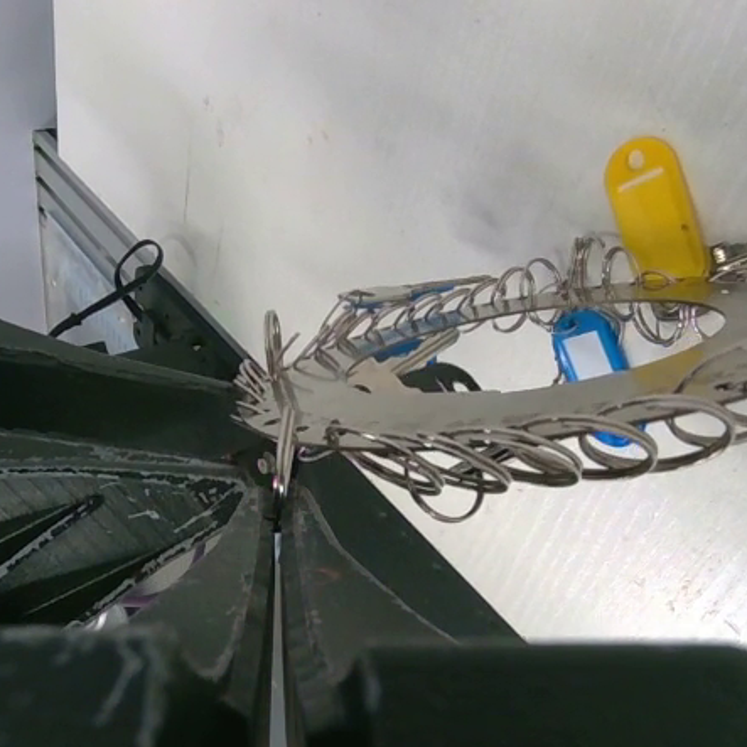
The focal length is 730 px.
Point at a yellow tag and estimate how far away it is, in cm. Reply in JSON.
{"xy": [650, 198], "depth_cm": 21.5}
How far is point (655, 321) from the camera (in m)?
0.23
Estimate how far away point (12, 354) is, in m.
0.17
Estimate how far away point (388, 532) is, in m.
0.37
